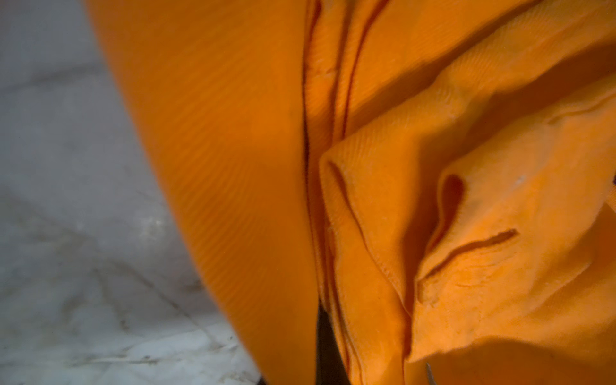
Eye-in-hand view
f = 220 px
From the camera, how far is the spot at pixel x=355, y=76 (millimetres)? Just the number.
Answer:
72
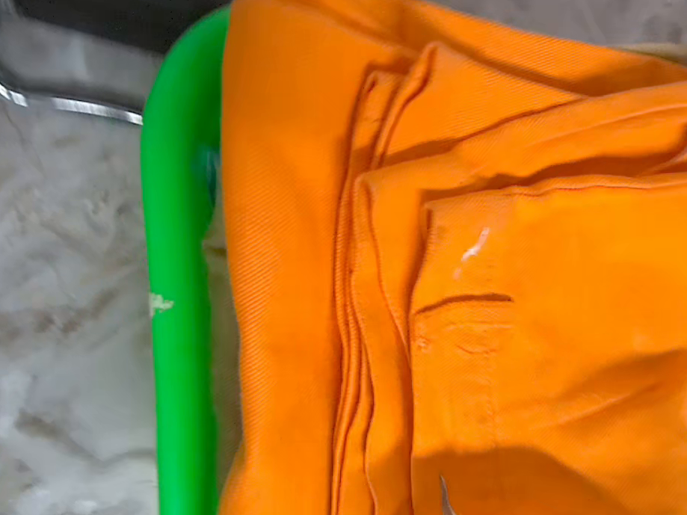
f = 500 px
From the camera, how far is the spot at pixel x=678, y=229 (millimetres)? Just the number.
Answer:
235
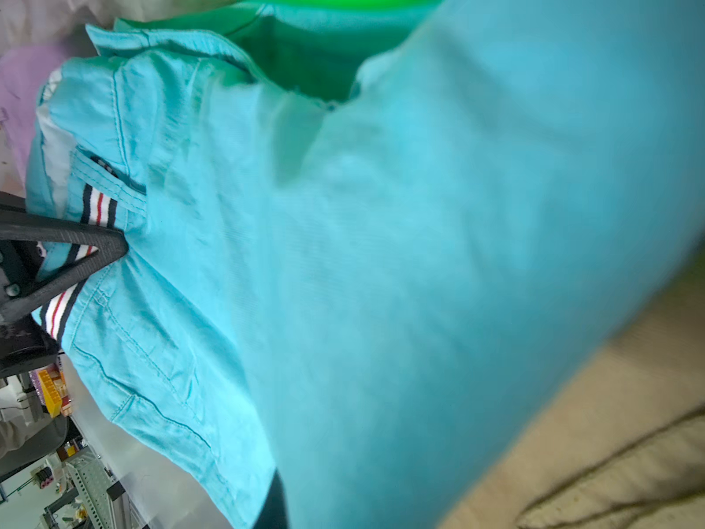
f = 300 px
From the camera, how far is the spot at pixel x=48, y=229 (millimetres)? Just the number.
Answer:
156
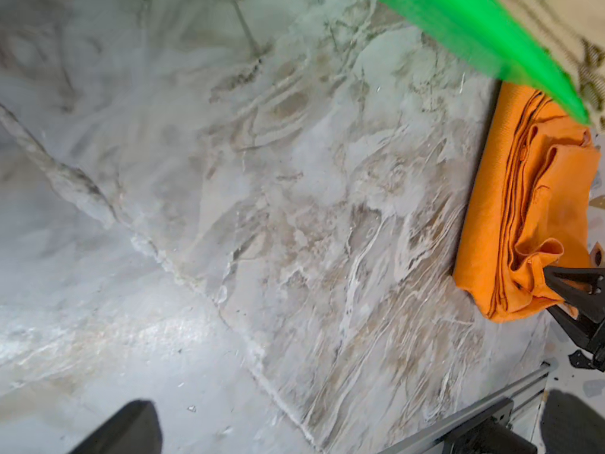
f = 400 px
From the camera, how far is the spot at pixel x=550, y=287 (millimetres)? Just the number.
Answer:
421
